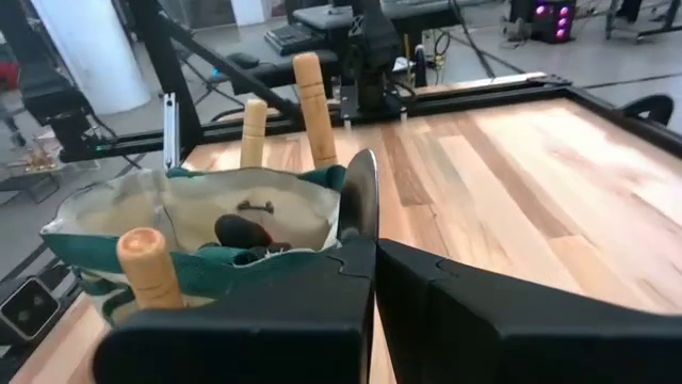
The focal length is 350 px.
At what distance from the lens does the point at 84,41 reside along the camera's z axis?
351.2cm

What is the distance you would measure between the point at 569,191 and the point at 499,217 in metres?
0.101

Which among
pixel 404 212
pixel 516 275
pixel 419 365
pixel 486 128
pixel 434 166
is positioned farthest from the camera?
pixel 486 128

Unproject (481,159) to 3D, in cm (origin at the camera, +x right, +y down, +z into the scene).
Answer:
(20.5, -5.0, 50.2)

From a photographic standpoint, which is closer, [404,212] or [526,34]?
[404,212]

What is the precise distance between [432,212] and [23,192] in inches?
134.10

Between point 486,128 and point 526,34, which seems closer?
point 486,128

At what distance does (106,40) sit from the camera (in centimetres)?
360.8

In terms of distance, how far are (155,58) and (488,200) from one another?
59.2 centimetres

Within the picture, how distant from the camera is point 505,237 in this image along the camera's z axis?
14.22 inches

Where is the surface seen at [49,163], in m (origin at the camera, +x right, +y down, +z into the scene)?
(-2.347, -0.242, 2.754)

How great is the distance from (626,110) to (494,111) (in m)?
0.194

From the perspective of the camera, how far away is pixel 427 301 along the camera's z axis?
6.3cm

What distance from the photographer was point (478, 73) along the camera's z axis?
3762mm

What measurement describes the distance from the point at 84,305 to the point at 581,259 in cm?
49.6

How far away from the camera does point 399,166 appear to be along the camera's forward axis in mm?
515

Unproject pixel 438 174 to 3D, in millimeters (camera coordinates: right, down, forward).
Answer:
(137, -27, 483)

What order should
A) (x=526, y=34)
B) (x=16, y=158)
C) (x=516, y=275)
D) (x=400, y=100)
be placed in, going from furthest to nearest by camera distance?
(x=526, y=34) > (x=16, y=158) > (x=400, y=100) > (x=516, y=275)

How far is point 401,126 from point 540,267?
381 mm

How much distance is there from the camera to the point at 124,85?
3902mm

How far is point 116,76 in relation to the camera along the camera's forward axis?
3.808 m

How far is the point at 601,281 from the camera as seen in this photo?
30.0 centimetres

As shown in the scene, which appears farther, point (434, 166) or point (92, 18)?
point (92, 18)
